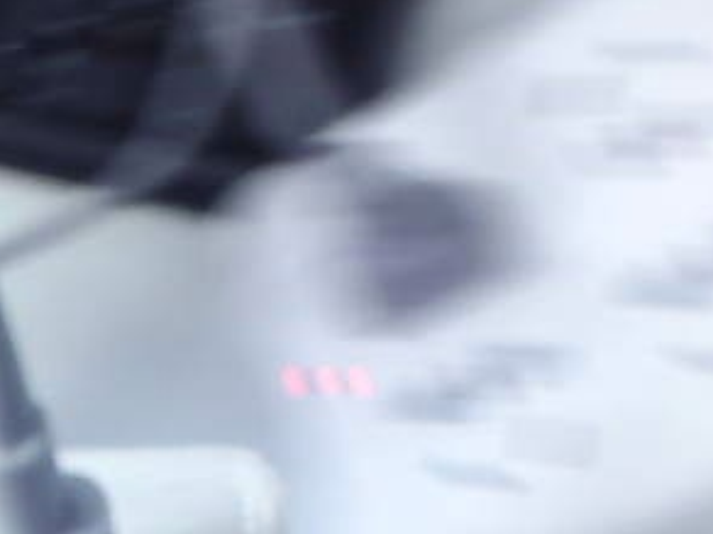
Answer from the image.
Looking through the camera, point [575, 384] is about 19.0 centimeters away.
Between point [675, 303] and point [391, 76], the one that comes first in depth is point [675, 303].
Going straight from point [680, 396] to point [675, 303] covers 1.5 centimeters.
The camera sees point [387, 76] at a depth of 25.1 centimeters.
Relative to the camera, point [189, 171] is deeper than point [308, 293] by 3.5 centimeters.
